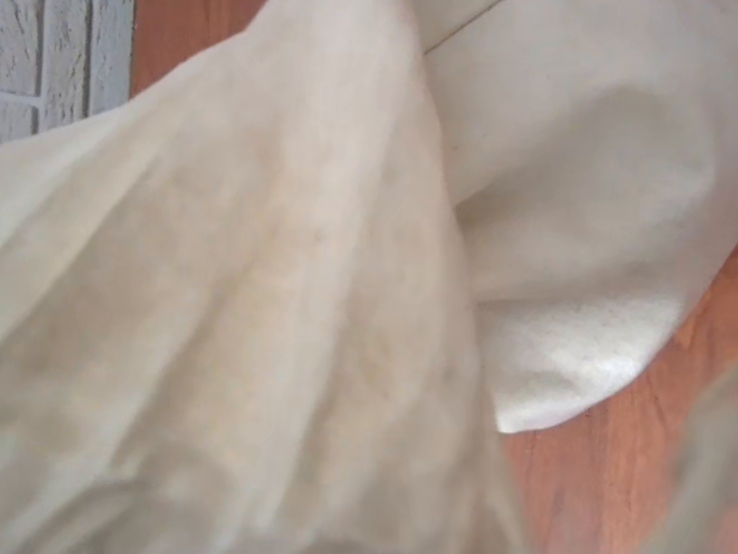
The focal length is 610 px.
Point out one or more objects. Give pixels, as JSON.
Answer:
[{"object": "thin cord", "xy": [709, 449]}]

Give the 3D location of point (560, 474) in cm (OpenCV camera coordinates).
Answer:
(8.2, 7.8, 25.7)

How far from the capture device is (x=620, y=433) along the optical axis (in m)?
0.24

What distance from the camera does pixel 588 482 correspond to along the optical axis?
247mm

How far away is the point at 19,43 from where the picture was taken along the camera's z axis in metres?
0.62

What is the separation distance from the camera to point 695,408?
0.691 feet

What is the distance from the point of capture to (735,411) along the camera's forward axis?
201 millimetres

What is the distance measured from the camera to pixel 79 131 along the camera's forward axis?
0.09 meters

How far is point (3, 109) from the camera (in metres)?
0.61

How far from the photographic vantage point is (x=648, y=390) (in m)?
0.23
